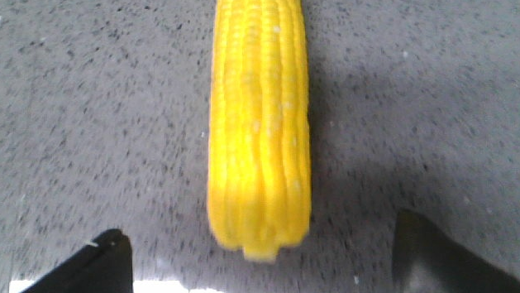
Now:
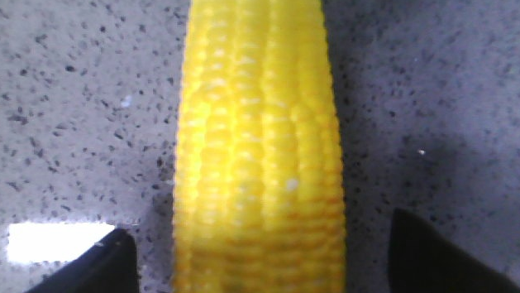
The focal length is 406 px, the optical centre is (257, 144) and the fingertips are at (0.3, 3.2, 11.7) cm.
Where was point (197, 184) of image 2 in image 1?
[227, 33]
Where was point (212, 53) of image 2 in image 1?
out of view
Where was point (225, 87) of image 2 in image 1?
out of view
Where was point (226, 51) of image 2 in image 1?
out of view
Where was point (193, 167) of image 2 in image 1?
[224, 28]
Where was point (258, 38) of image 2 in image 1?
out of view
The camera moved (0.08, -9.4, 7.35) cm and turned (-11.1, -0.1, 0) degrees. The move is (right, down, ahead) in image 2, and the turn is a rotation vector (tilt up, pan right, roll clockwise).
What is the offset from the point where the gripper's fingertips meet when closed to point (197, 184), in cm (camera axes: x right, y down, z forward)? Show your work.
In image 1: (227, 33)
Lens distortion: small
Corrected for the turn = (227, 33) rotated by (11.1, 0.1, 0) degrees = (225, -57)
Disparity in y = -57 - 184 = -241 px
Pixels from centre = -57 - 144 = -201 px
Depth = (focal length * move down - pixels from centre * move ahead) / disparity = (406 * (-9.4) - (-201) * 7.35) / (-241) = (-3816.4 - (-1477.35)) / (-241) = -2339.05 / (-241) = 9.7 cm
Right of the camera = (x - centre x) * depth / focal length = (197 - 257) * 9.7 / 406 = -1.4 cm
Down from the camera = (y - centre y) * depth / focal length = (184 - 144) * 9.7 / 406 = 1.0 cm
From the fingertips = (right, down, depth) - fingertips = (-1.4, 1.0, 9.7) - (0.3, 3.2, 11.7) = (-1.7, -2.2, -2.0) cm
Between the fingers? no
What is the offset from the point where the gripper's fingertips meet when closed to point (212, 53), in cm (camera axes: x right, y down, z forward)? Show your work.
In image 1: out of view, so can't triangulate
Depth ~ 10.1 cm
Right of the camera = (x - centre x) * depth / focal length = (212 - 257) * 10.1 / 406 = -1.1 cm
Down from the camera = (y - centre y) * depth / focal length = (53 - 144) * 10.1 / 406 = -2.3 cm
From the fingertips = (right, down, depth) - fingertips = (-1.1, -2.3, 10.1) - (0.3, 3.2, 11.7) = (-1.4, -5.5, -1.6) cm
Between the fingers? no
